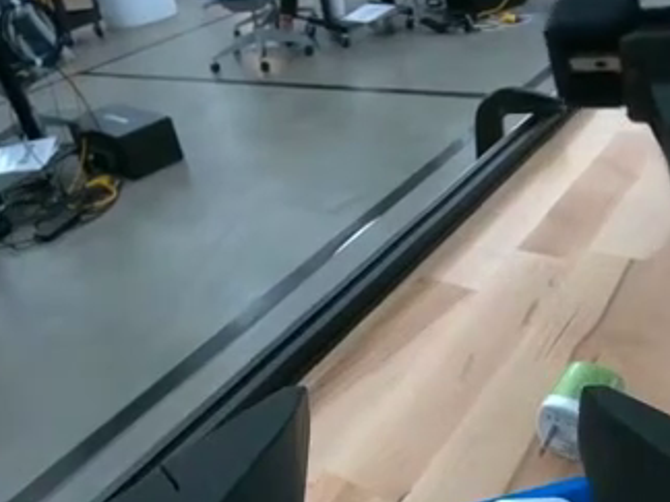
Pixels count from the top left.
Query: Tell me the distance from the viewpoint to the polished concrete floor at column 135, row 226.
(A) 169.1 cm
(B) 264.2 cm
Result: (B) 264.2 cm
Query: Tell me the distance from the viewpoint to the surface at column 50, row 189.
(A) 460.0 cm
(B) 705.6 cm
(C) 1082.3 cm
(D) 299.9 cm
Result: (D) 299.9 cm
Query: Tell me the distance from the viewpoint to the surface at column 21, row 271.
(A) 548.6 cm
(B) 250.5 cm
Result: (B) 250.5 cm
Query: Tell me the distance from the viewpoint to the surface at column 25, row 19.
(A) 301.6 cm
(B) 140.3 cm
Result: (A) 301.6 cm
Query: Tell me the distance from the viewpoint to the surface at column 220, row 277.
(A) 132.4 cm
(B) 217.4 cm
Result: (B) 217.4 cm
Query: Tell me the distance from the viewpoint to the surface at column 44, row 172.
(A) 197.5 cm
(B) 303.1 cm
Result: (B) 303.1 cm
